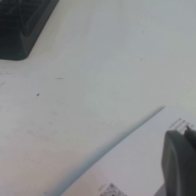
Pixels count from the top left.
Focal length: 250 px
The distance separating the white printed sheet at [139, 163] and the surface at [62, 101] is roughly 13.1cm.
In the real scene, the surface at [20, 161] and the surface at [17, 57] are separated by 19.7cm, point to point.
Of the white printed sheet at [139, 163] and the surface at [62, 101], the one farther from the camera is the surface at [62, 101].
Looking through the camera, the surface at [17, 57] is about 39.2cm away.
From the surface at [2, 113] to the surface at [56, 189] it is 13.0cm.
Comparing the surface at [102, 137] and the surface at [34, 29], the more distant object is the surface at [34, 29].
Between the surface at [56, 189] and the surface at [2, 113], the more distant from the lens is the surface at [2, 113].
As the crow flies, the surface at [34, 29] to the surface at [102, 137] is 25.9cm.
